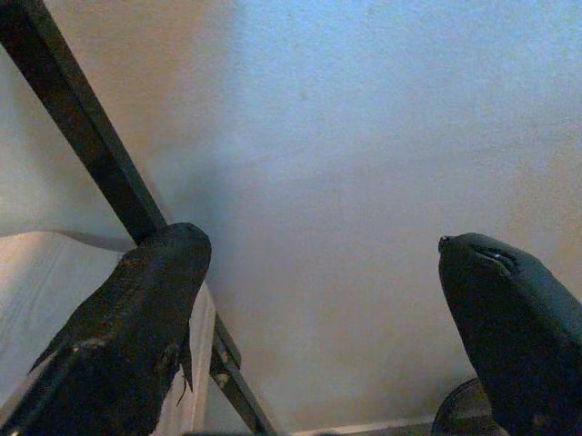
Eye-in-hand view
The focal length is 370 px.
Question: Looking from the camera, how much further away is the spot at (x=401, y=15) than the spot at (x=537, y=352)?
Answer: 0.164 meters

Question: How far is the spot at (x=328, y=251) from me, looking through this camera?
Answer: 0.367 meters

Question: Range to the spot at (x=22, y=351)?
Answer: 0.210 meters

Question: Depth-wise, which is further back, the spot at (x=523, y=230) or the spot at (x=506, y=351)?
Answer: The spot at (x=523, y=230)

Question: Let me know the depth of the spot at (x=141, y=368).
Answer: 0.063 meters

